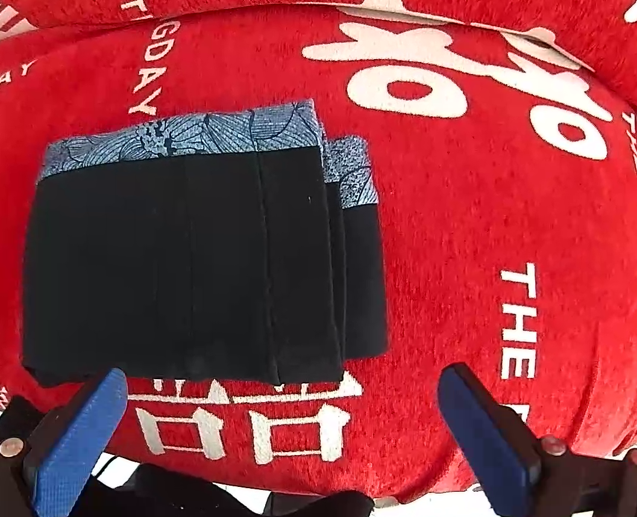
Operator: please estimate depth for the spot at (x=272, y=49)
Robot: 314 mm.
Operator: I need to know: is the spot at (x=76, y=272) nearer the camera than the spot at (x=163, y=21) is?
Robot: Yes.
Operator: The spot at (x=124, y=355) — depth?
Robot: 224 mm.
